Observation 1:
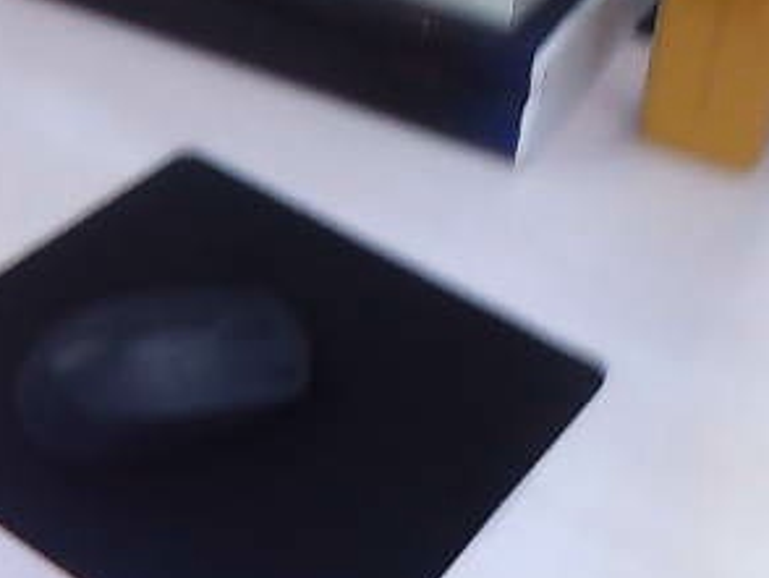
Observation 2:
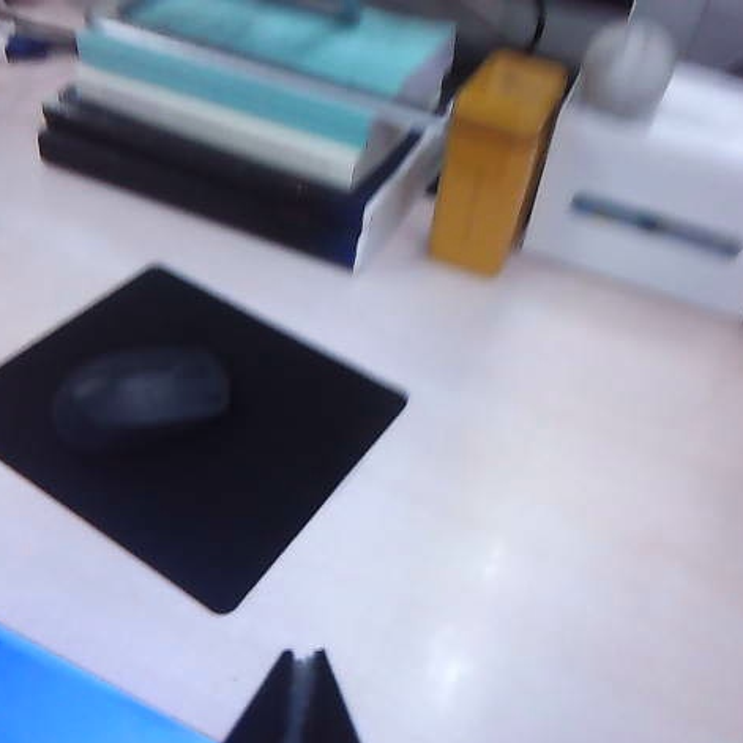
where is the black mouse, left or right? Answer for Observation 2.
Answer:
Left
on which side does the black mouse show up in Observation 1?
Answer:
Left
